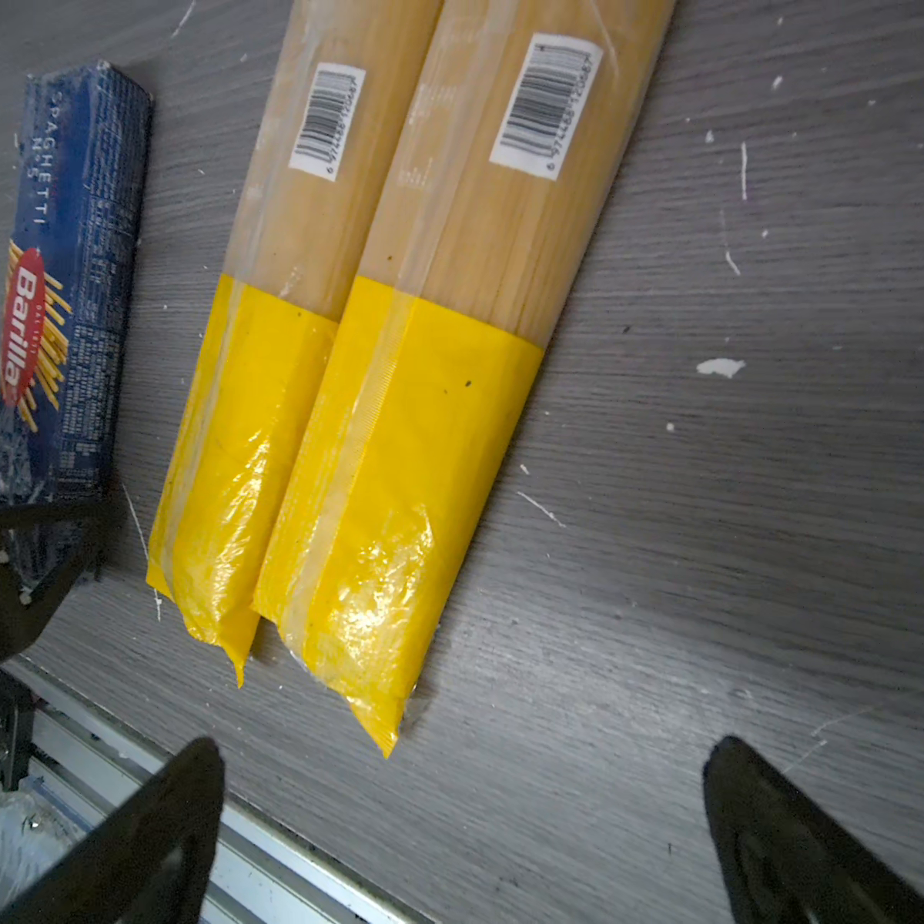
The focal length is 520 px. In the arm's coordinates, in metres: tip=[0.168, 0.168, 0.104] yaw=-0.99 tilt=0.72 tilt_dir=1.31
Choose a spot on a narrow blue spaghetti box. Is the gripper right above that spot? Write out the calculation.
Narrow blue spaghetti box: pixel (67, 279)
Spot straight below the gripper: (604, 636)
Gap right in the image ≈ -0.277 m
Gap up in the image ≈ 0.156 m
Image right, in the arm's axes = (cos(yaw), sin(yaw)) = (cos(-0.99), sin(-0.99)) = (0.549, -0.836)
Image up, in the arm's axes = (-sin(yaw), cos(yaw)) = (0.836, 0.549)
Move = gap right * image right + gap up * image up = -0.277 * (0.549, -0.836) + 0.156 * (0.836, 0.549) = (-0.022, 0.317) m
Goal = tip + move = (0.168, 0.168) + (-0.022, 0.317) = (0.146, 0.485) m
Distance to move = sqrt((-0.022)^2 + 0.317^2) = 0.318 m
Lined up (within 0.02 m)? 0.318 >= 0.02, so no
